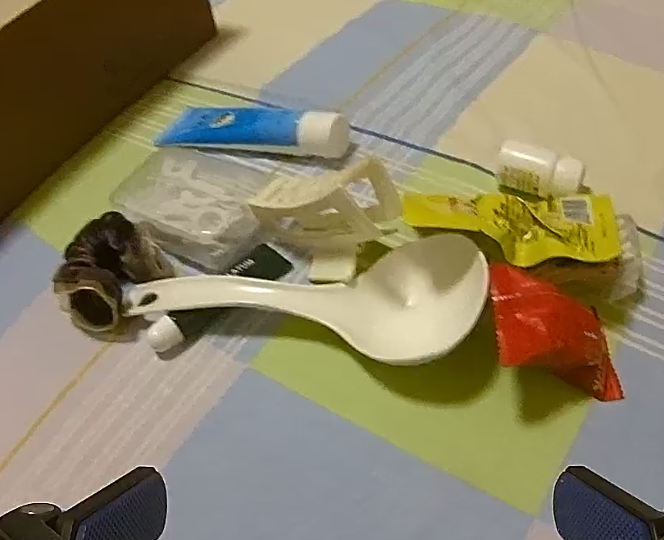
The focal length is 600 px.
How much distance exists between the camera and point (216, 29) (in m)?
0.502

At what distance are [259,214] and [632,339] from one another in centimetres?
20.1

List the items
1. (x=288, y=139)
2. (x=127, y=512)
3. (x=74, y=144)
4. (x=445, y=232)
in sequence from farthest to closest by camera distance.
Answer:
(x=74, y=144) → (x=288, y=139) → (x=445, y=232) → (x=127, y=512)

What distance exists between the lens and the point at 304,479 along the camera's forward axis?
24.7 cm

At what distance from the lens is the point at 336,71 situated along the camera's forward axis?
438 mm

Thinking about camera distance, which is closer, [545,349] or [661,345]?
[545,349]

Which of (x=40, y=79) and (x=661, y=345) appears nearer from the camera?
(x=661, y=345)

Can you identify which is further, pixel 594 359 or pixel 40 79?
pixel 40 79

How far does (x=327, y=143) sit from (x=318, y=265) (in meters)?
0.086

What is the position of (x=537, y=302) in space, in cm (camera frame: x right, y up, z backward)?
(8.5, -1.3, -24.1)

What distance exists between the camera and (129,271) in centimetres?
31.1

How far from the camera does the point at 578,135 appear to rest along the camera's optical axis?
361mm

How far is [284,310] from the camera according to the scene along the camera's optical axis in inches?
11.22

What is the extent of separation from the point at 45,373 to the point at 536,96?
1.164 ft

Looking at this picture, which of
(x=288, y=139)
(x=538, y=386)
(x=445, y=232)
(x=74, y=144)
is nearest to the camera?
(x=538, y=386)

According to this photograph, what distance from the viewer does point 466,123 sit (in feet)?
1.248

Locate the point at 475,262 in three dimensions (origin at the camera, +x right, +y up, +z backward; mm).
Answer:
(64, 4, -268)

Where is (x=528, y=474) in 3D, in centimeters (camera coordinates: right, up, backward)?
(8.2, -8.4, -23.3)

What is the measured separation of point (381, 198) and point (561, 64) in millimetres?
233

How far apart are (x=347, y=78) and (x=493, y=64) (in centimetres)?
10.8

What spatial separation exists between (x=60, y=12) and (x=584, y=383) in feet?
1.295

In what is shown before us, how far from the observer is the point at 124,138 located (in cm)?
42.9

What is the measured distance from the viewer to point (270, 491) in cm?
24.5
